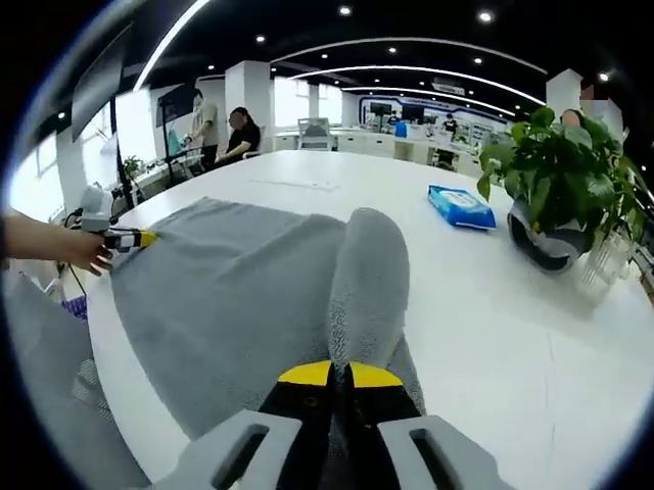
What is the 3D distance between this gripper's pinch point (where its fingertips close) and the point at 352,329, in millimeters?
13

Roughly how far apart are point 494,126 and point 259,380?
6602 mm

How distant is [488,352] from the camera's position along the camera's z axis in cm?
15.6

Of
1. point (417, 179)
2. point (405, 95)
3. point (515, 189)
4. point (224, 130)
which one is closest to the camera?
point (515, 189)

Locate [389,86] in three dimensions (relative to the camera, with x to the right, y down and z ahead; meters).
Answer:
(1.594, -5.206, 4.700)

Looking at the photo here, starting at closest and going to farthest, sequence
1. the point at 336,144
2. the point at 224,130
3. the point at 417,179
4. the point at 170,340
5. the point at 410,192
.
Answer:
the point at 170,340 → the point at 410,192 → the point at 417,179 → the point at 336,144 → the point at 224,130

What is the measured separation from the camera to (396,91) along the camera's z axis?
4747 mm

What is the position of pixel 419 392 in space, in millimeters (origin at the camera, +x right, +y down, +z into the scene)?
(63, 100, 133)

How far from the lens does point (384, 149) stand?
229.2 cm

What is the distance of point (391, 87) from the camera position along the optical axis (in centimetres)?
472.6

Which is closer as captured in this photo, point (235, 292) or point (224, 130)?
point (235, 292)

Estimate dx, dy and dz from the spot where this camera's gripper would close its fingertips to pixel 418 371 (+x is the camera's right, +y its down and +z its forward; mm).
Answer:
(57, 36, 25)

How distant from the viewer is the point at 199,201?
0.488 meters

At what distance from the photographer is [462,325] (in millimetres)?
187

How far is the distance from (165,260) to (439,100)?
695.4 centimetres

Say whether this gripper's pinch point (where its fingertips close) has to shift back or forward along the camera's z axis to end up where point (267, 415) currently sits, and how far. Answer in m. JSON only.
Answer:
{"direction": "back", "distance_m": 0.070}

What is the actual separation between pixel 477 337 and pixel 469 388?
59 mm

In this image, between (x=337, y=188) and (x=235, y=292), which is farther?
(x=337, y=188)

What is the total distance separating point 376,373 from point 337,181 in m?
0.556

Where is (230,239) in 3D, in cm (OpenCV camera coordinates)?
(-17.0, -3.5, 31.7)

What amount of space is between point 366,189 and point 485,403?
1.642 ft

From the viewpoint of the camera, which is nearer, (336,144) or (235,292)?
(235,292)

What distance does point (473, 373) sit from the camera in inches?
5.60

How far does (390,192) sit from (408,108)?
17.491 ft

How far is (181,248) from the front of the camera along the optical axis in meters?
0.296

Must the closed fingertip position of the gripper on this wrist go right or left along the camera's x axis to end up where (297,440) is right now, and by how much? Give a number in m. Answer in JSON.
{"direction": "left", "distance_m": 0.023}

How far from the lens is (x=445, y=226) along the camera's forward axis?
1.201 ft
